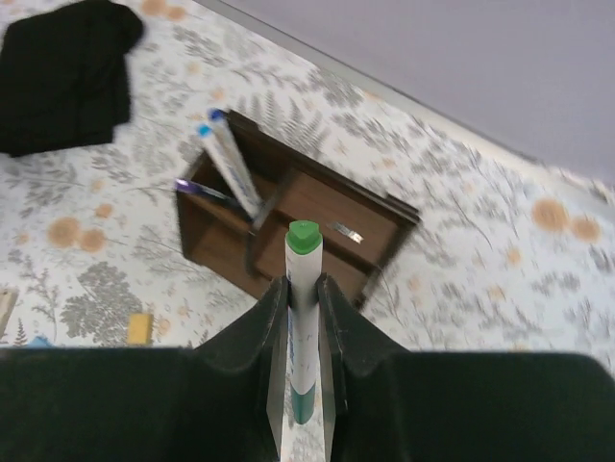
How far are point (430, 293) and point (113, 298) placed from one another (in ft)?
1.178

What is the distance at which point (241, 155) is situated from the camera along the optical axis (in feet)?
1.159

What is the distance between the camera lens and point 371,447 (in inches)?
1.88

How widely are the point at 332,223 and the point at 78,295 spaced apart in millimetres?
325

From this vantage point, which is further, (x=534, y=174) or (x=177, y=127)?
(x=177, y=127)

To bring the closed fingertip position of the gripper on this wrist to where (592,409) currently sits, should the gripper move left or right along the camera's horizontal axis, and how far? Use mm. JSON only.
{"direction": "right", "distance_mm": 25}

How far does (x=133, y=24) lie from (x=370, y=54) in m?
0.334

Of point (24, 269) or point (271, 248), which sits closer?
point (271, 248)

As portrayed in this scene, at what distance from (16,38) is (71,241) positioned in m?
0.313

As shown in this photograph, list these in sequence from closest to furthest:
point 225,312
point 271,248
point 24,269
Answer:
point 271,248 → point 225,312 → point 24,269

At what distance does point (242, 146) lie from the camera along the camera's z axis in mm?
340

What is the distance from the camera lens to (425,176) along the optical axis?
0.452 meters

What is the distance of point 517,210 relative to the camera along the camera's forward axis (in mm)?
433

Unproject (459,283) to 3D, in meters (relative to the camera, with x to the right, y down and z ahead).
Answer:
(0.167, 0.053, 0.414)

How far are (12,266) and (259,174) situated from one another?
13.21 inches

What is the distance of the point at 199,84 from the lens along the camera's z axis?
1.670ft

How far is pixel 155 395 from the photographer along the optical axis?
0.032 m

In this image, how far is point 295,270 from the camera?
14.0cm

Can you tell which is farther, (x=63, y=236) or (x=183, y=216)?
(x=63, y=236)

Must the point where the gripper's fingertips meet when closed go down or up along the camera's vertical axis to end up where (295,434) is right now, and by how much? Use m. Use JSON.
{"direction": "down", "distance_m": 0.183}

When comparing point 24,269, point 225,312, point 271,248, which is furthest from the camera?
point 24,269

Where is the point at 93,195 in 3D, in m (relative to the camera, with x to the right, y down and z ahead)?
(-0.269, -0.049, 0.471)

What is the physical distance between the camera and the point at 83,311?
1.411 feet

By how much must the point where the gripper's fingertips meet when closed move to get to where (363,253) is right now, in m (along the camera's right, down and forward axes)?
(0.045, -0.005, 0.148)

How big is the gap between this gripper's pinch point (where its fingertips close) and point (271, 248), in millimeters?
196

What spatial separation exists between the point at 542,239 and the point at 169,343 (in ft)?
1.418

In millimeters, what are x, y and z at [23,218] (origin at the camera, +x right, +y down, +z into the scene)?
(-357, -20, 468)
